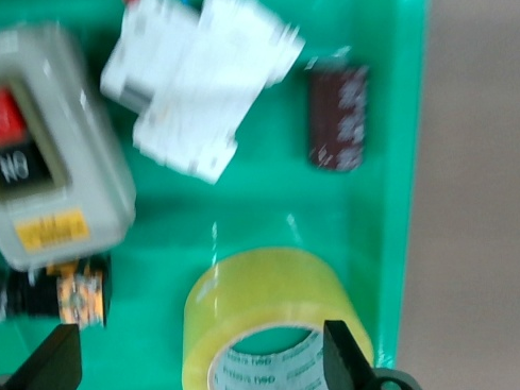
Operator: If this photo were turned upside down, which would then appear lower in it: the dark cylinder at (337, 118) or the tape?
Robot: the dark cylinder
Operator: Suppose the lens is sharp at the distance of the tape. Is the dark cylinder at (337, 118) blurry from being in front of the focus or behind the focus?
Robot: in front of the focus
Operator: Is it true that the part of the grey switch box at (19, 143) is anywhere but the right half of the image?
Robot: yes
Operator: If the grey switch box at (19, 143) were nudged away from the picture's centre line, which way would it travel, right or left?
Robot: left
